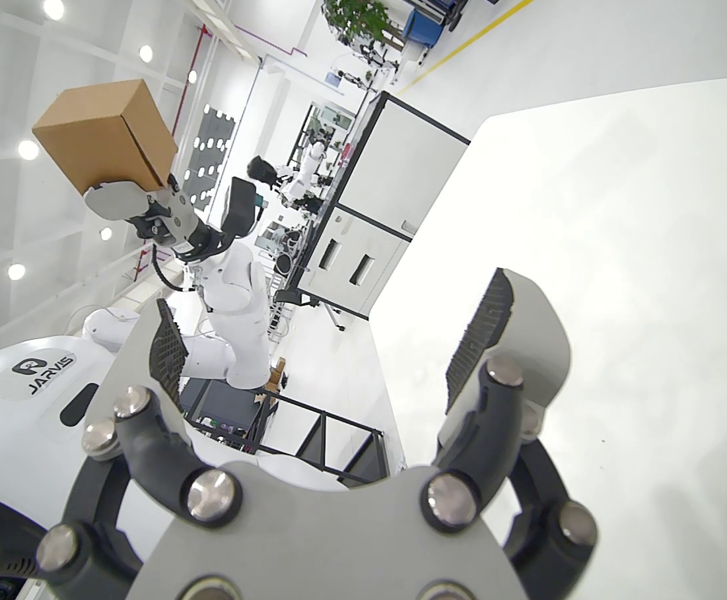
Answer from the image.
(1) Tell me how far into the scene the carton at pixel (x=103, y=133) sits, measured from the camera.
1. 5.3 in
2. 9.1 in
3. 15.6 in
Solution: 2.
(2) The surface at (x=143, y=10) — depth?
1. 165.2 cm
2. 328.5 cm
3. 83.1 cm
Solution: 2.
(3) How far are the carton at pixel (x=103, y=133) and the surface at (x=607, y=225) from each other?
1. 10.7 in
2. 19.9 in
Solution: 2.
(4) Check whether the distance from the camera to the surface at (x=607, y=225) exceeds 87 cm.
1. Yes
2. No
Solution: 2.
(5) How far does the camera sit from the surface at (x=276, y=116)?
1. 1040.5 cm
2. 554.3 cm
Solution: 2.
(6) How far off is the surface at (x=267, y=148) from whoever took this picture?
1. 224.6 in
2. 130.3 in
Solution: 1.
